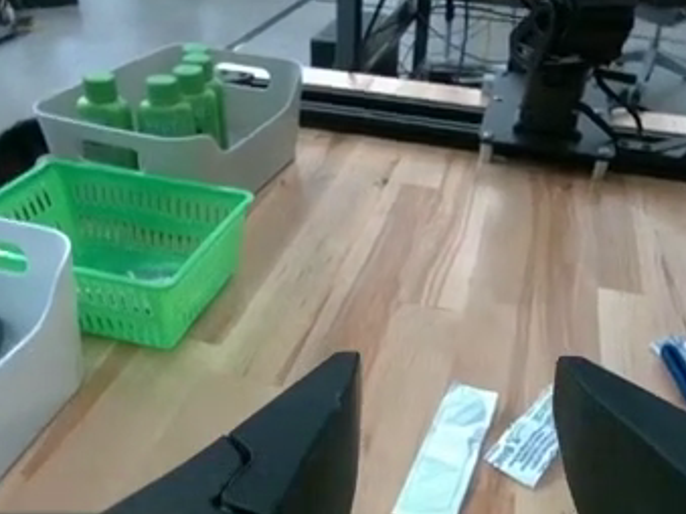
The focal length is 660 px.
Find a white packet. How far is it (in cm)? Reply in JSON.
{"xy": [434, 490], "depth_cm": 31.1}
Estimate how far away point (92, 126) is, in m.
0.45
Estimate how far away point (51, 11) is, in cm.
408.4
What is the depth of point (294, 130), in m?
0.58
